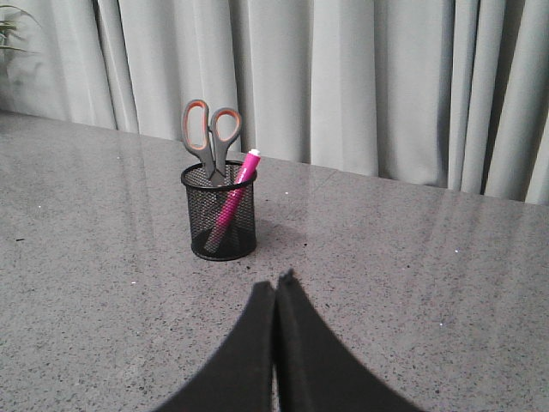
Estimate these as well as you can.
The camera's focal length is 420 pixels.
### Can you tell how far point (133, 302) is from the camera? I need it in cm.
Approximately 42.6 centimeters

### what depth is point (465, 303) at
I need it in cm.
Approximately 42.2 centimeters

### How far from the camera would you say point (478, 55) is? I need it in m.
Approximately 0.616 meters

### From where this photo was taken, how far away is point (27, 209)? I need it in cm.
Approximately 61.9 centimeters

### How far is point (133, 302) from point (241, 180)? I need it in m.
Approximately 0.174 meters

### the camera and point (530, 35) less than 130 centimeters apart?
Yes

